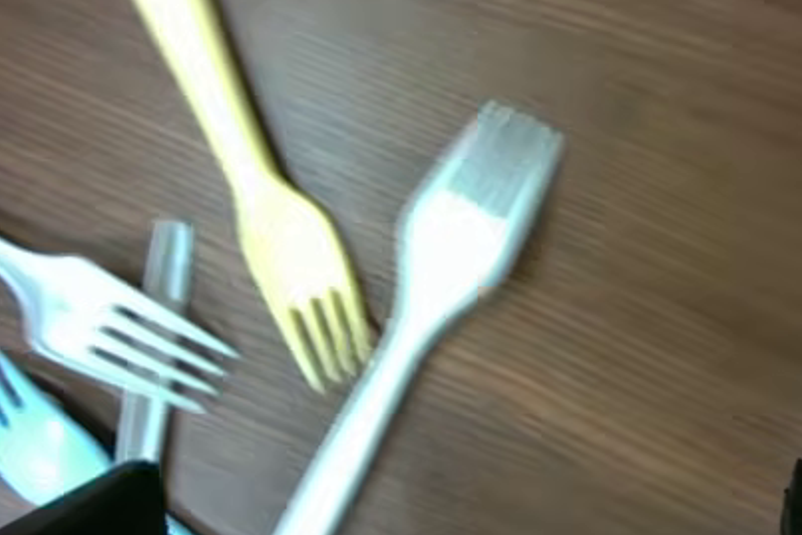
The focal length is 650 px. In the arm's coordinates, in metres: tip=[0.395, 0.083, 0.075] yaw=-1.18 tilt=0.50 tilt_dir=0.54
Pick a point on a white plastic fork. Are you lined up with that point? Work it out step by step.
White plastic fork: pixel (90, 315)
Spot straight below the gripper: (500, 399)
Error right in the image ≈ -0.112 m
Error up in the image ≈ 0.022 m
Image right, in the arm's axes = (cos(yaw), sin(yaw)) = (cos(-1.18), sin(-1.18)) = (0.381, -0.925)
Image up, in the arm's axes = (-sin(yaw), cos(yaw)) = (0.925, 0.381)
Move = error right * image right + error up * image up = -0.112 * (0.381, -0.925) + 0.022 * (0.925, 0.381) = (-0.022, 0.112) m
Target = tip + move = (0.395, 0.083) + (-0.022, 0.112) = (0.373, 0.195) m
Length of the move = sqrt((-0.022)^2 + 0.112^2) = 0.114 m
Lined up (within 0.02 m)? 0.114 >= 0.02, so no
